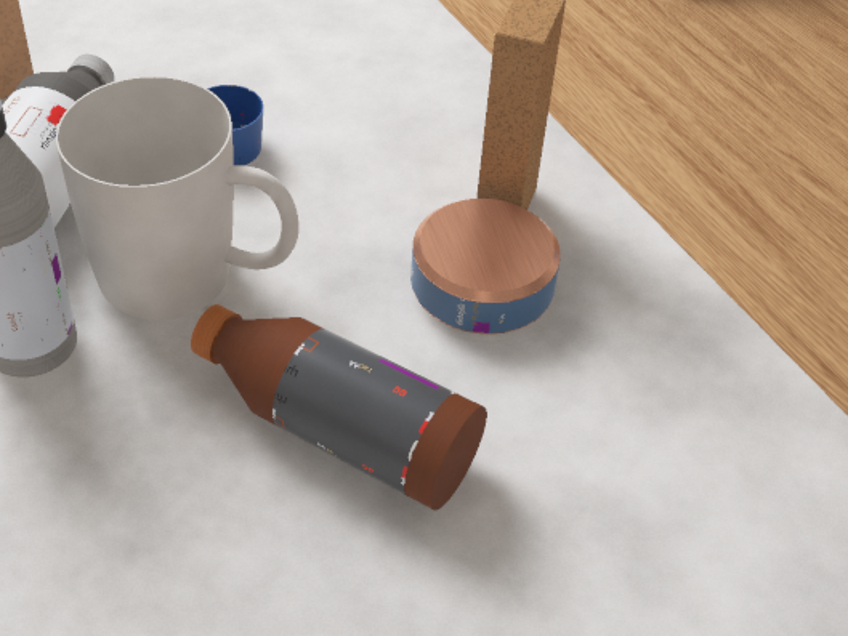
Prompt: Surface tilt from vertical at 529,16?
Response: about 90 degrees

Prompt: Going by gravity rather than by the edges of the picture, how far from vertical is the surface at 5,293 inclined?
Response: about 0 degrees

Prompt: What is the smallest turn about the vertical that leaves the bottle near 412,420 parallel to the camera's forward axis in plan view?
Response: about 63 degrees

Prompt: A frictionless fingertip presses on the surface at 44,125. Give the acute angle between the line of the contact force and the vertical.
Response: about 24 degrees

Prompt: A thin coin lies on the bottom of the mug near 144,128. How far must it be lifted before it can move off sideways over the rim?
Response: about 11 centimeters

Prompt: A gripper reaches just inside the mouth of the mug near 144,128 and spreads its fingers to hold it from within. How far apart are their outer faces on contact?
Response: about 9 centimeters

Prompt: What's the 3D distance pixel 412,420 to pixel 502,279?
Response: about 13 centimeters

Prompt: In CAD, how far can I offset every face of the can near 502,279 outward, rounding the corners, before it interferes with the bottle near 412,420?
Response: about 7 centimeters

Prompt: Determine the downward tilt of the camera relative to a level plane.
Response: about 48 degrees

